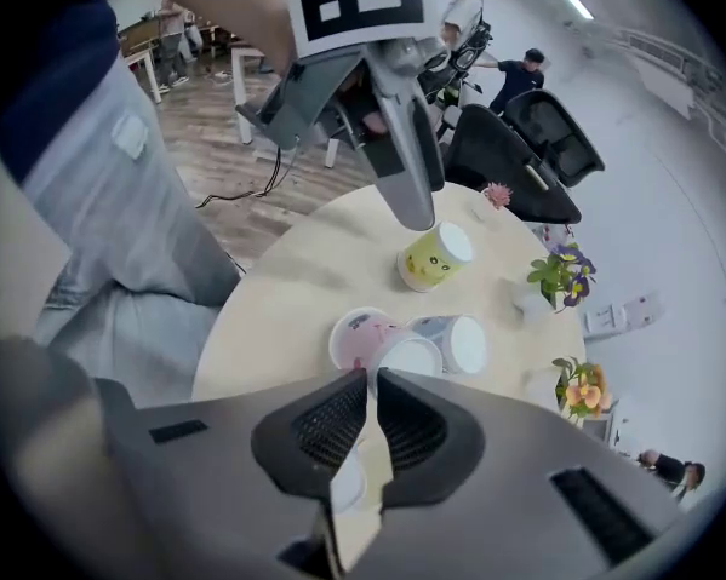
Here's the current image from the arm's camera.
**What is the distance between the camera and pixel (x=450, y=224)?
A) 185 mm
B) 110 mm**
A) 185 mm

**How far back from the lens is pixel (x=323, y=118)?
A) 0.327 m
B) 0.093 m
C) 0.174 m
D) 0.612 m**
B) 0.093 m

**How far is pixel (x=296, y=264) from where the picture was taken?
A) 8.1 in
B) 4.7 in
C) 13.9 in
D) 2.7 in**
A) 8.1 in

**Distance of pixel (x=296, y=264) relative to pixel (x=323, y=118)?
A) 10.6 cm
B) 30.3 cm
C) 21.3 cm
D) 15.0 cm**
D) 15.0 cm

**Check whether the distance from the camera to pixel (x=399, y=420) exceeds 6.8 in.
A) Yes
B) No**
B) No

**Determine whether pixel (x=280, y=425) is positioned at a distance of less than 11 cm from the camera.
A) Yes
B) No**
A) Yes

